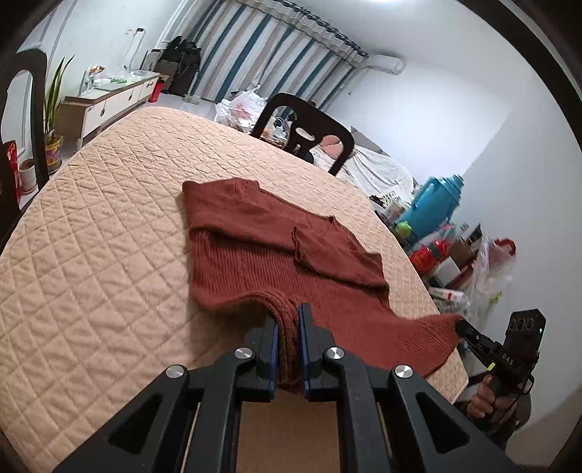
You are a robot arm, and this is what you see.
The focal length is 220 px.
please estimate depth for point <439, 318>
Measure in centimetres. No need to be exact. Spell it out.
twenty-four centimetres
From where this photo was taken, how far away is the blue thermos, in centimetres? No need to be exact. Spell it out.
seventy-three centimetres
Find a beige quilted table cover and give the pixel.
<94, 254>
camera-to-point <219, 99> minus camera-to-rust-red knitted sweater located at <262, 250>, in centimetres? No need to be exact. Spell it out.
two hundred ninety centimetres
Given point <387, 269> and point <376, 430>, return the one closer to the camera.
point <376, 430>
